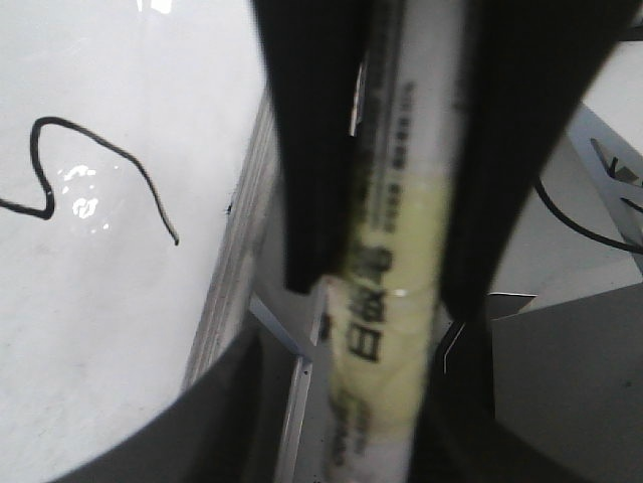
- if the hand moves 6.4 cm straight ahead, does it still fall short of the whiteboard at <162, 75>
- yes
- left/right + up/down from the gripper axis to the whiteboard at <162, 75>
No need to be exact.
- left 7 cm; up 5 cm
